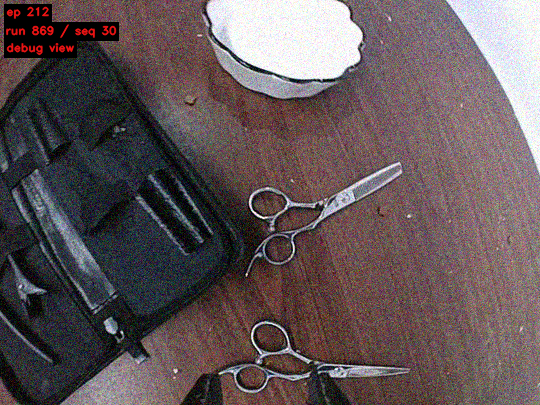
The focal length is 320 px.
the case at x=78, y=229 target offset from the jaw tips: Left by 13 cm, up by 0 cm and forward by 11 cm.
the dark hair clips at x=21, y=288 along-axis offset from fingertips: 7 cm.
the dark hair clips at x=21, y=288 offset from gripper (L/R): Left by 16 cm.
